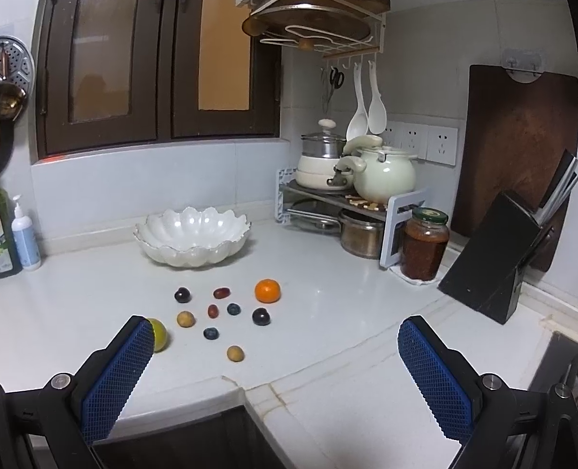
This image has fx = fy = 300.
Operator: What's the length of the vector from point (187, 150) to point (470, 102) (inches)?
Robot: roughly 28.8 inches
Operator: What's the length of the vector from point (201, 169) to point (271, 355) (inches)?
Robot: roughly 23.0 inches
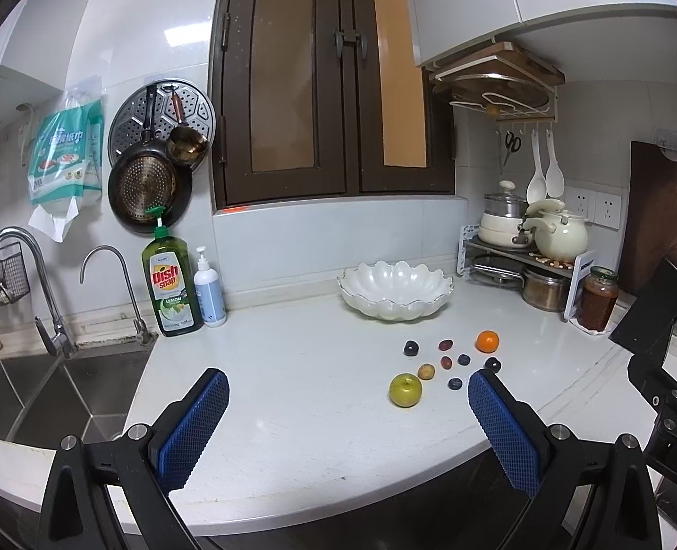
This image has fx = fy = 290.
Operator: What's the length of the vector from point (196, 263) to point (195, 179) (inches)?
Robot: roughly 8.3 inches
Operator: What's the length of the vector from point (386, 351) to point (528, 78) (inches)?
Robot: roughly 29.0 inches
